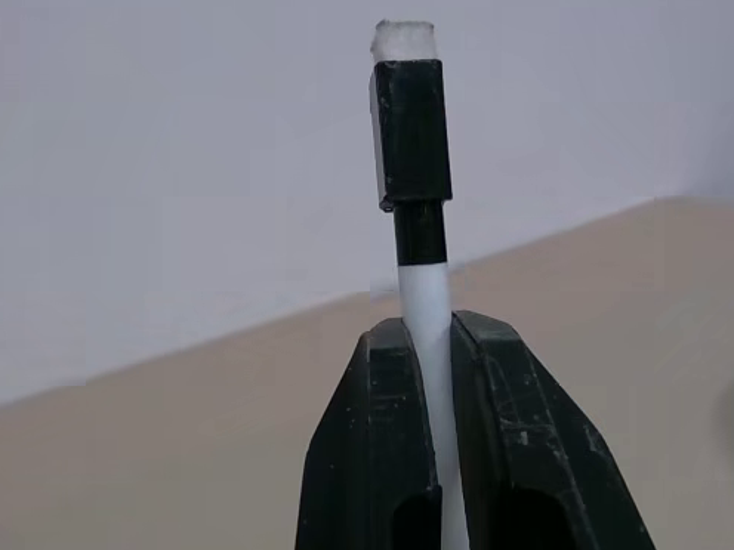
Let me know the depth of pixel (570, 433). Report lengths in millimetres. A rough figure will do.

66

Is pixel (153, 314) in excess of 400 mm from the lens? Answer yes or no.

yes

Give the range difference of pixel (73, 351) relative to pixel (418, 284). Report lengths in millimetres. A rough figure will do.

451

